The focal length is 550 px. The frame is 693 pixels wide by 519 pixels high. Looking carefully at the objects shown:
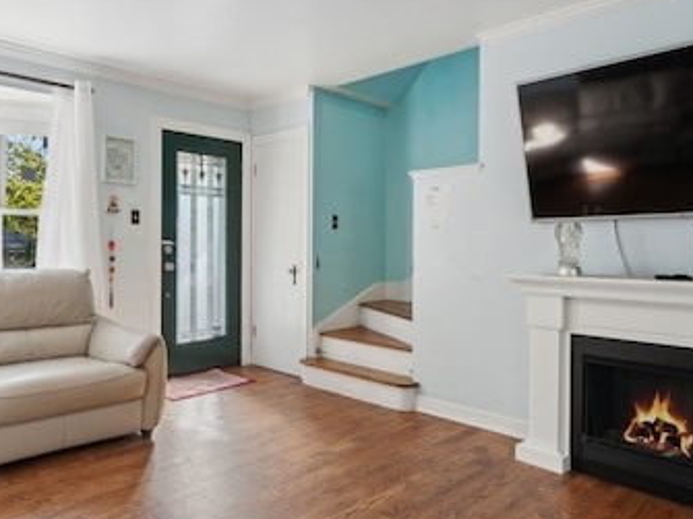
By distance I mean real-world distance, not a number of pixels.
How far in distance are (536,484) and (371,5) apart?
8.52 feet

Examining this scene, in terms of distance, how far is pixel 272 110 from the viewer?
191 inches

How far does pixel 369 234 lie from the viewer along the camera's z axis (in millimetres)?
5202

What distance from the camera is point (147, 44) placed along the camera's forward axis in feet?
11.2

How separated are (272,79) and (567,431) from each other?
10.2 feet

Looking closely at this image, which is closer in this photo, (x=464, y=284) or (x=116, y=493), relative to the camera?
(x=116, y=493)

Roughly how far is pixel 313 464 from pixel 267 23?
251 centimetres

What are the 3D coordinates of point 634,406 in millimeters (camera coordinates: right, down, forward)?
(1383, 735, 3207)

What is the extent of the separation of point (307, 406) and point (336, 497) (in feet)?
4.46

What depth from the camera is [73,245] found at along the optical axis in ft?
11.5

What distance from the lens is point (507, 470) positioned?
3110 mm

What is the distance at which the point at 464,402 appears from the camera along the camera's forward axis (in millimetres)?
3837

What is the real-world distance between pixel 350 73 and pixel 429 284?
173 centimetres

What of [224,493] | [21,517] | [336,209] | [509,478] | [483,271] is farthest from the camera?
[336,209]

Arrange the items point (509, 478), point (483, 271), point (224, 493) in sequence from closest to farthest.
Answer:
point (224, 493), point (509, 478), point (483, 271)

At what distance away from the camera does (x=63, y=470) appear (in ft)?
8.43

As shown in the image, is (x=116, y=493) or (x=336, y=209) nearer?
(x=116, y=493)

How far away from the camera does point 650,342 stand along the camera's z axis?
299 cm

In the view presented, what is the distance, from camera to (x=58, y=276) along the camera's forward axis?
3.25 meters

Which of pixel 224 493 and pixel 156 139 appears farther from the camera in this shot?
pixel 156 139

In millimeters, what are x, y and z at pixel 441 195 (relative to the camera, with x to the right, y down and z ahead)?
(575, -429, 3865)

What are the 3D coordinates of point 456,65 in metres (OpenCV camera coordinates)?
(0.84, -1.62, 4.83)

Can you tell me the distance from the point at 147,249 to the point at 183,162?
32.1 inches
